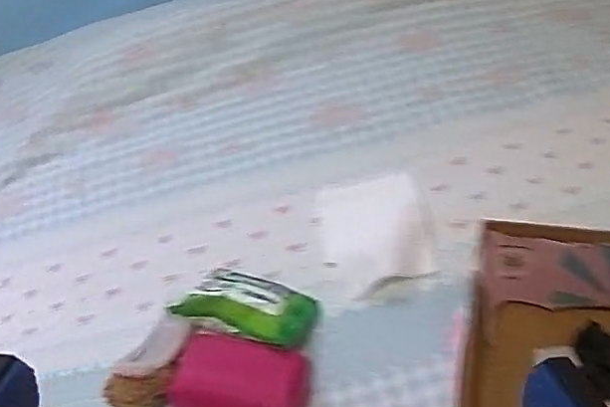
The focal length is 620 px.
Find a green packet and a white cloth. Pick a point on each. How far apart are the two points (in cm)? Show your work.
Green packet: pixel (249, 306), depth ≈ 47.8 cm
White cloth: pixel (373, 231), depth ≈ 55.4 cm
Difference across the image ≈ 12.3 cm
Depth difference = 55.4 − 47.8 = 7.6 cm
Distance = √(difference across the image² + depth difference²) = √(12.3² + 7.6²) = 14.5 cm
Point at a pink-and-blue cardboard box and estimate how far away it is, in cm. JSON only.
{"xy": [503, 280], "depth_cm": 45.8}
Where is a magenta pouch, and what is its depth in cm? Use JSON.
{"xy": [238, 387], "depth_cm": 44.1}
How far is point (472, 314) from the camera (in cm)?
38.4
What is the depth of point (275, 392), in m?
0.434
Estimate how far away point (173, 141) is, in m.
0.682
